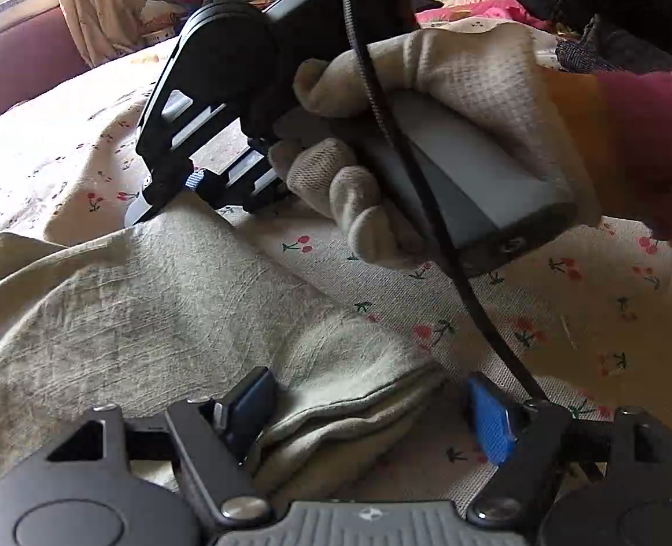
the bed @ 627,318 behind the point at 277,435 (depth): 0.038 meters
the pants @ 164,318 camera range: 0.159 meters
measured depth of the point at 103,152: 0.318 meters
